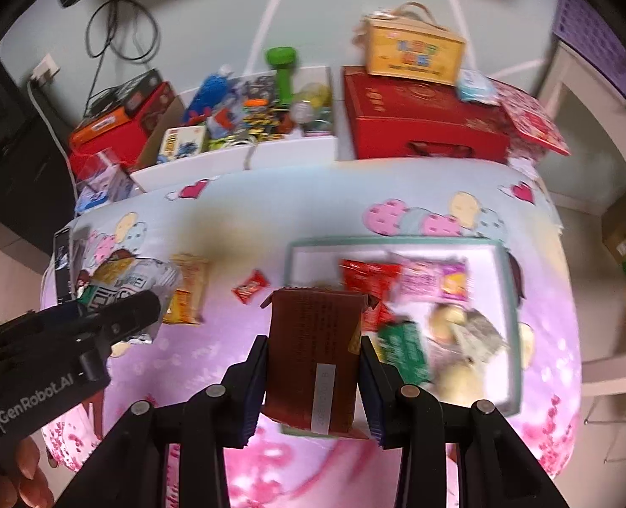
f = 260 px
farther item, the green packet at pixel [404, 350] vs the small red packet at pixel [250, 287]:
small red packet
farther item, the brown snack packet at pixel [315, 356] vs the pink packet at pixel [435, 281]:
pink packet
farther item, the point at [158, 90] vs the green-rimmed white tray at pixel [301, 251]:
point at [158, 90]
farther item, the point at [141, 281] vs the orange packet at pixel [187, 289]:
orange packet at pixel [187, 289]
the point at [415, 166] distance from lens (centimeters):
39.0
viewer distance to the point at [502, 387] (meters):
0.226
